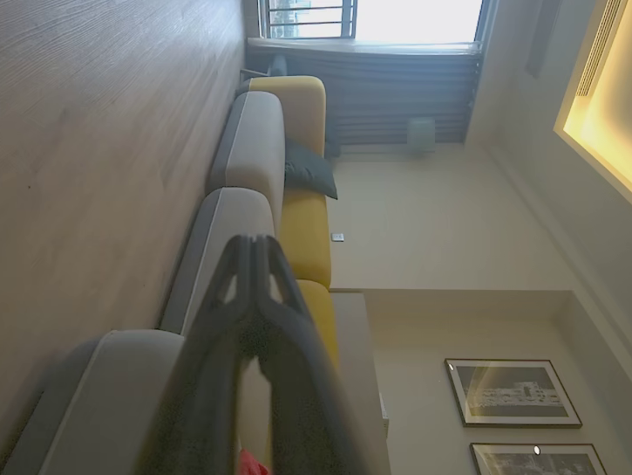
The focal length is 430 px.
closer one? pixel column 237, row 182 / pixel column 484, row 127
Options: pixel column 484, row 127 | pixel column 237, row 182
pixel column 237, row 182
Distance of pixel column 104, row 325 from the lens?
Options: 1.0 metres | 1.8 metres
1.0 metres
Which is nearer to us in this shot, pixel column 447, row 72 or pixel column 102, row 278?
Options: pixel column 447, row 72 | pixel column 102, row 278
pixel column 102, row 278
So is pixel column 514, row 216 further from the camera than 7 metres, would you say?
Options: No | Yes
No
What's the z-distance of pixel column 201, row 72 from the camera?
Options: 1.0 metres | 2.0 metres
2.0 metres
Checking: how far is pixel column 447, row 72 from pixel column 484, row 127?
Options: 0.4 metres | 0.7 metres | 1.0 metres | 0.3 metres
0.7 metres
